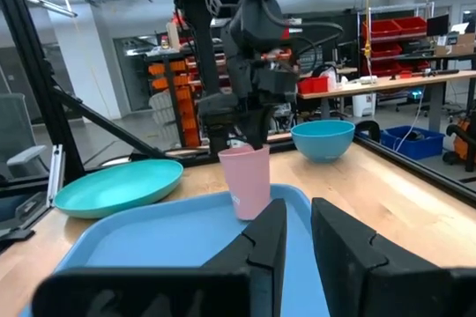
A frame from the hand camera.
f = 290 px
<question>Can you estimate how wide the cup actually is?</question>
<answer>68 millimetres</answer>
